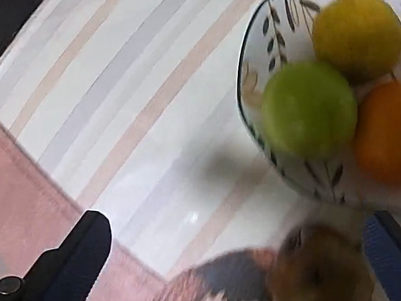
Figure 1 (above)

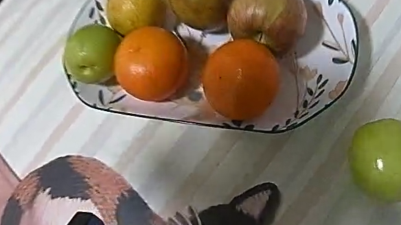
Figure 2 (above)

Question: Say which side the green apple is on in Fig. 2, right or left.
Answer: right

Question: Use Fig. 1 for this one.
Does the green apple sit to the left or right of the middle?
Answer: right

